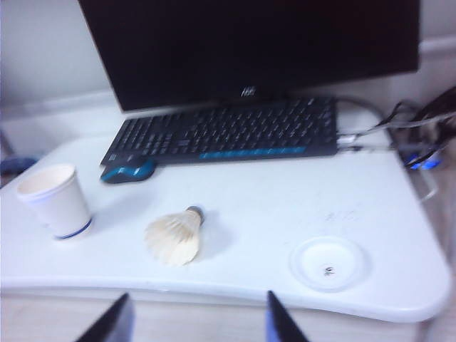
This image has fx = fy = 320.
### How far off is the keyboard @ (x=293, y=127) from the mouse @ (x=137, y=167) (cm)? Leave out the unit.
27.6

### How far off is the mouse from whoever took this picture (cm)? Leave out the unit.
55.8

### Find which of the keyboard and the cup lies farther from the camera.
keyboard

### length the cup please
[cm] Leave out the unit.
9.9

